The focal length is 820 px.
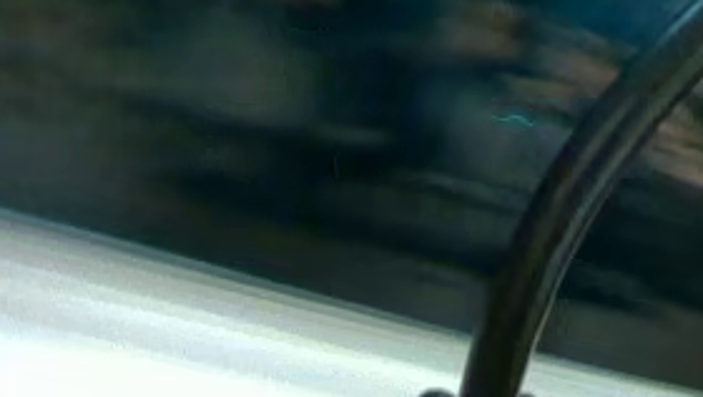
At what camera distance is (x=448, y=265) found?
0.543 m

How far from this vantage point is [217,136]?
52.3 cm

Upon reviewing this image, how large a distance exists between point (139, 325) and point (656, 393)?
13.76 inches

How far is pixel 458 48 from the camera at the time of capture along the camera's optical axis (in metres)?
0.487

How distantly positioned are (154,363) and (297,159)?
14.7 cm

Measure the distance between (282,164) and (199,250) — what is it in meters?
0.081

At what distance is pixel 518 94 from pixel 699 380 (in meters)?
0.264

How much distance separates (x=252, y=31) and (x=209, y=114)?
0.059 meters

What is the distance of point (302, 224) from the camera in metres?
0.541

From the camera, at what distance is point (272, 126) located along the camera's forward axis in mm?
517

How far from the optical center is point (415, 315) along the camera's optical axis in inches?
21.98

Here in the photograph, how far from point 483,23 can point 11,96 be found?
0.285 m

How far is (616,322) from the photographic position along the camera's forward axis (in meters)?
0.560

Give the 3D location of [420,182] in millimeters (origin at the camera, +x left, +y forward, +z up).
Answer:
(-46, 522, 11)

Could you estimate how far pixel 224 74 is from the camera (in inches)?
19.97

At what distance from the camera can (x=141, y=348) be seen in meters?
0.517

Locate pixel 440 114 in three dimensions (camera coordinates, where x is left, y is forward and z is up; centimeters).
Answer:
(-5.6, 50.4, 5.2)

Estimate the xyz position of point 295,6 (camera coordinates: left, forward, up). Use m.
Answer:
(0.031, 0.487, 0.113)
